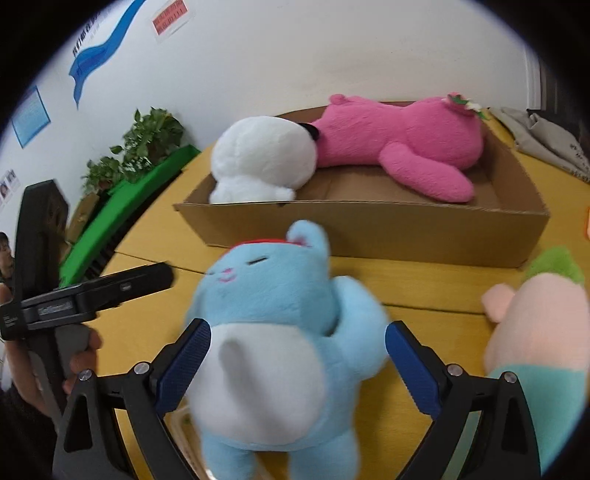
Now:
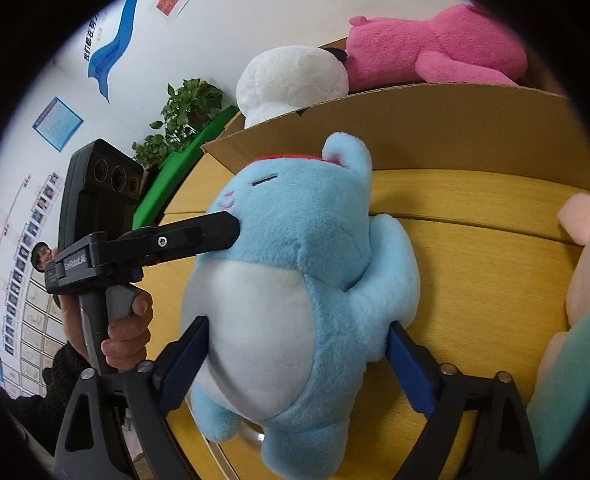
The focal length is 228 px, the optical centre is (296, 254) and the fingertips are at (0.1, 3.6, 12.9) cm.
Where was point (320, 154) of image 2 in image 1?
[285, 234]
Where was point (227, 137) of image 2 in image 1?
[204, 206]
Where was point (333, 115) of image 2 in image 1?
[306, 209]
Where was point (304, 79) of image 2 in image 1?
[280, 158]
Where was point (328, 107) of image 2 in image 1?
[305, 205]
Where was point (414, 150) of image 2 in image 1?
[365, 242]
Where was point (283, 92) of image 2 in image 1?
[260, 167]
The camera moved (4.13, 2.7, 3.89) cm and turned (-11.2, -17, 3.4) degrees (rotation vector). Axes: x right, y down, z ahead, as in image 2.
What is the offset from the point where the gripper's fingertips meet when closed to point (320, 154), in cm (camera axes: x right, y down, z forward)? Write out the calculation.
In image 1: (285, 234)
Lens distortion: small
Without the rotation = (285, 234) rotated by (11.2, 17, -3.4) degrees = (352, 185)
Parallax in x = 352 − 320 = 32 px
Pixels from centre = 352 − 296 = 56 px
Depth = (focal length × move right − pixels from centre × move ahead) ÷ parallax = (228 × 4.13 − 56 × 3.89) ÷ 32 = (941.64 − 217.84) ÷ 32 = 723.8 ÷ 32 = 22.6 cm
Right of the camera ≈ 2.6 cm
Down from the camera ≈ -10.8 cm
Offset = (right, down, depth) − fingertips = (2.6, -10.8, 22.6) − (0.1, 3.6, 12.9) = (2.5, -14.4, 9.7) cm
Between the fingers? no
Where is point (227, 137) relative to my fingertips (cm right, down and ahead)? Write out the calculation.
In image 1: (204, 206)
Lens distortion: noticeable, but triangulation still works here
Without the rotation = (204, 206) rotated by (11.2, 17, -3.4) degrees = (269, 166)
Parallax in x = 269 − 227 = 42 px
Pixels from centre = 269 − 296 = -27 px
Depth = (focal length × move right − pixels from centre × move ahead) ÷ parallax = (228 × 4.13 − (-27) × 3.89) ÷ 42 = (941.64 − (-105.03)) ÷ 42 = 1046.67 ÷ 42 = 24.9 cm
Right of the camera ≈ -8.6 cm
Down from the camera ≈ -14.6 cm
Offset = (right, down, depth) − fingertips = (-8.6, -14.6, 24.9) − (0.1, 3.6, 12.9) = (-8.7, -18.2, 12.0) cm
Between the fingers? no
